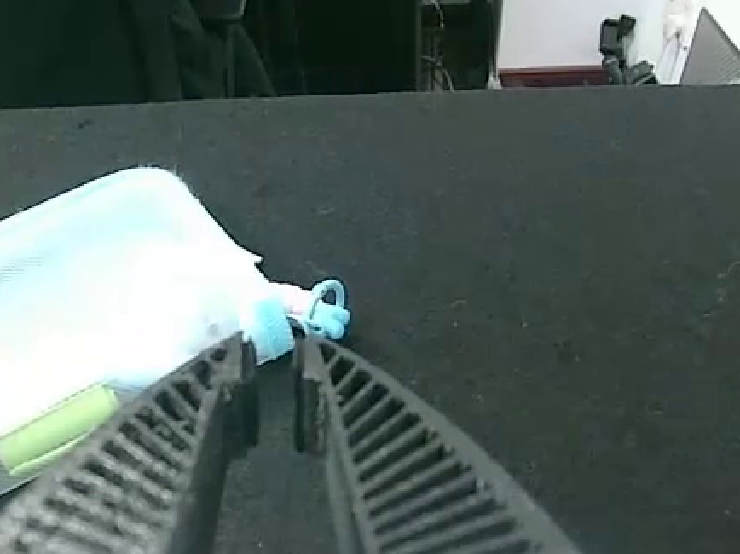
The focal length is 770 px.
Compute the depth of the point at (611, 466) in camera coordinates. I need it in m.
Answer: 0.243
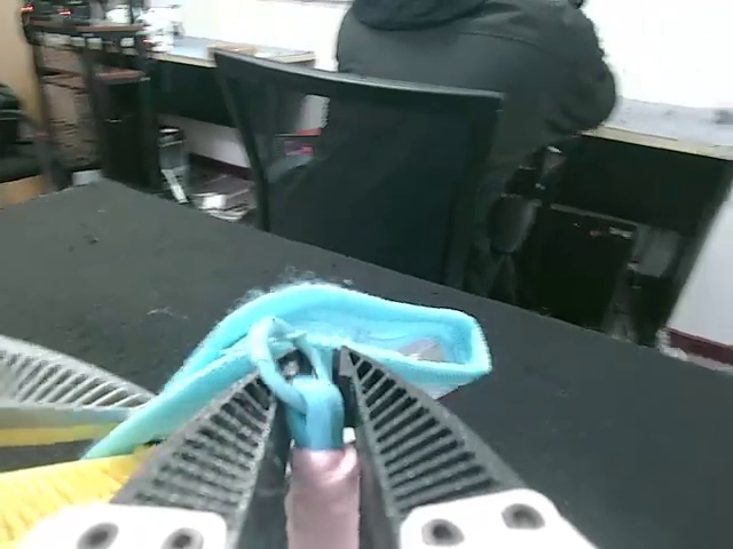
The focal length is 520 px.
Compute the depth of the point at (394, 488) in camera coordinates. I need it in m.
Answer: 0.090
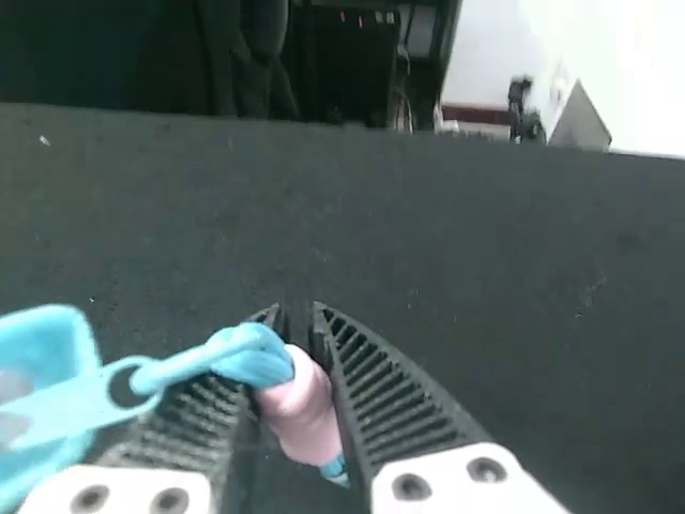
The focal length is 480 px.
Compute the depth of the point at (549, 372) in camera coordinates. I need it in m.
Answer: 0.240
